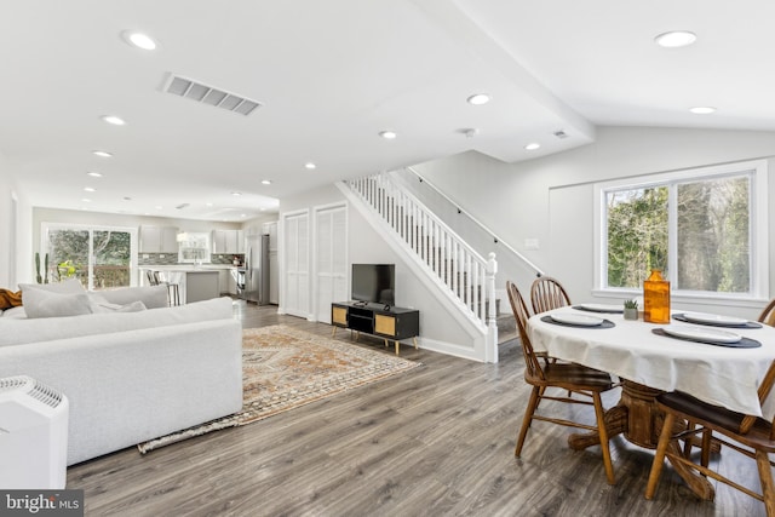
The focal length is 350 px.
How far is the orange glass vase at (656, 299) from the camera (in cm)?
206.8
